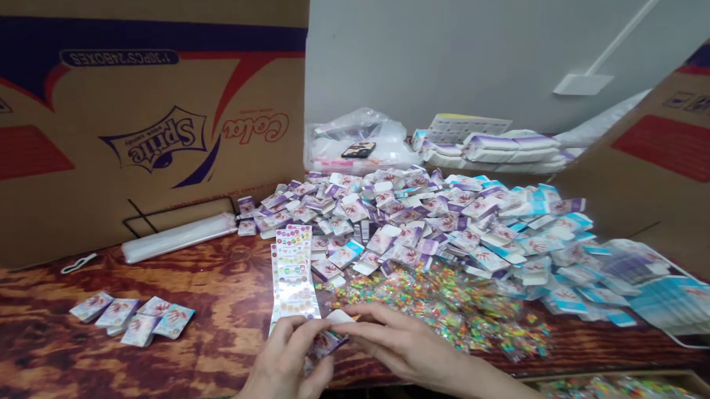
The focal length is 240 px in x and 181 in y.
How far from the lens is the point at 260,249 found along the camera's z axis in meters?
0.541

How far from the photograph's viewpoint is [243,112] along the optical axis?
1.527 ft

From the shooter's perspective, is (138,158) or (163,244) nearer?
(138,158)

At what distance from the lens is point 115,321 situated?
312 mm

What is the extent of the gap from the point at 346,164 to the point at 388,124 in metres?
0.371

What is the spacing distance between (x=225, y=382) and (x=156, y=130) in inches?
21.80

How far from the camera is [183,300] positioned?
394 mm

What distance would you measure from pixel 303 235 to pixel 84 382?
46.5 cm

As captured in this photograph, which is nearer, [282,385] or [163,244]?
[282,385]

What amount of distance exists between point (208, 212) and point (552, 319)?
802mm

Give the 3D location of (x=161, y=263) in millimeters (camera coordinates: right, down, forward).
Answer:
(-432, 186, 458)

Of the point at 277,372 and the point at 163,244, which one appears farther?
the point at 163,244

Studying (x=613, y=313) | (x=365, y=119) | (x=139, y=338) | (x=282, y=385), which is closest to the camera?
(x=282, y=385)

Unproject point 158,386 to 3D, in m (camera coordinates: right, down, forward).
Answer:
(-0.289, 0.369, 0.275)

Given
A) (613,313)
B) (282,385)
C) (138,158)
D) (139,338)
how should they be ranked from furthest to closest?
(613,313) → (138,158) → (139,338) → (282,385)

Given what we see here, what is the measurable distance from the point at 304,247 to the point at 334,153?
1.374ft

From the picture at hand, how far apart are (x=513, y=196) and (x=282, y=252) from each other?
54.1cm

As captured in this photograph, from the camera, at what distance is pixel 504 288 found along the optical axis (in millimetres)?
539

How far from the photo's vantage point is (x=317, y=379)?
0.216m

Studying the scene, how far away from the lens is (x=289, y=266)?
0.441 meters

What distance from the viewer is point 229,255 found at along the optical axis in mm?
508

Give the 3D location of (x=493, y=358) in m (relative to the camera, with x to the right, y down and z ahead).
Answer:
(0.231, 0.357, 0.425)

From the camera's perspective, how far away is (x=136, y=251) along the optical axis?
1.426ft
